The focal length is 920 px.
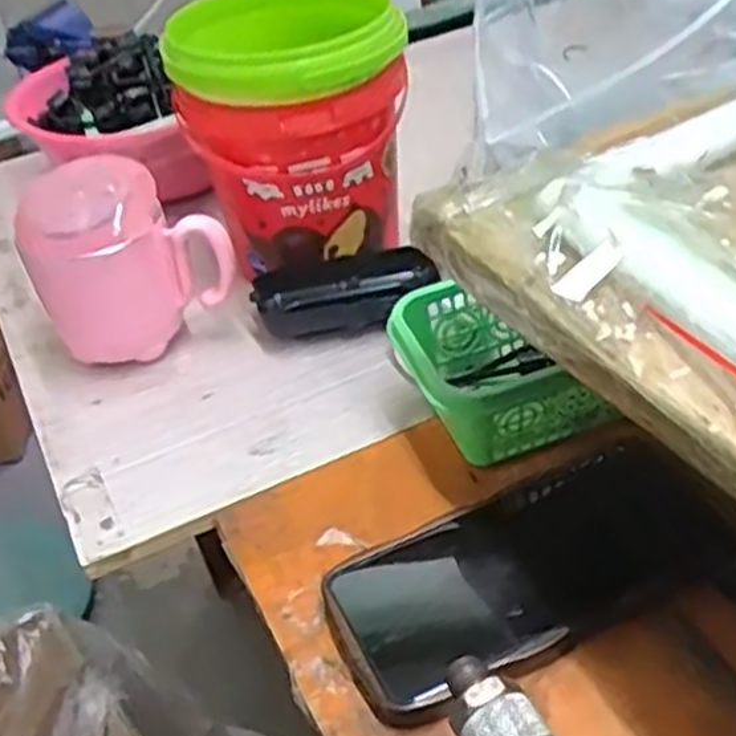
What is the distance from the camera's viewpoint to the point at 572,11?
58.6 centimetres

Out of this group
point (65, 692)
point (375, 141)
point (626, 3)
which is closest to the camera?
point (375, 141)

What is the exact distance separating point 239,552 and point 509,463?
0.133m

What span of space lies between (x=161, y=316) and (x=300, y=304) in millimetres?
83

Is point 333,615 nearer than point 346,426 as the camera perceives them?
Yes

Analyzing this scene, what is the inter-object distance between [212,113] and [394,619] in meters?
0.299

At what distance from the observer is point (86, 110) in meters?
0.667

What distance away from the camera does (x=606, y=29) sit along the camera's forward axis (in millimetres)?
599

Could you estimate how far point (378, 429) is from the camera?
1.556ft

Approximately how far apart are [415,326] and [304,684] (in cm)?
18.5

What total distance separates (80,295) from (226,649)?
2.635 feet

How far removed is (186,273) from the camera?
1.699 feet

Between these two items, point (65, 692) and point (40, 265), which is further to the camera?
point (65, 692)

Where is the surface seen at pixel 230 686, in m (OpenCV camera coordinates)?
(-0.174, 0.401, 1.154)

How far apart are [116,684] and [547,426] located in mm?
419

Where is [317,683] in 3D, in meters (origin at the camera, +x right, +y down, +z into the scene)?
(-0.020, 0.125, 0.361)

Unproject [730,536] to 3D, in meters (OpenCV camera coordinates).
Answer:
(0.148, 0.069, 0.368)

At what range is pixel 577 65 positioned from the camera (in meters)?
0.595

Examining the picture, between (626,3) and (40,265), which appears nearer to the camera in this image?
(40,265)

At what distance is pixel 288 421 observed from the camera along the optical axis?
1.616 ft

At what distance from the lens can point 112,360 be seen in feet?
1.775

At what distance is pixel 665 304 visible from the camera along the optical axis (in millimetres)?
289

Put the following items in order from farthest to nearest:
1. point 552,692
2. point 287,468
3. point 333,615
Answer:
point 287,468 > point 333,615 > point 552,692
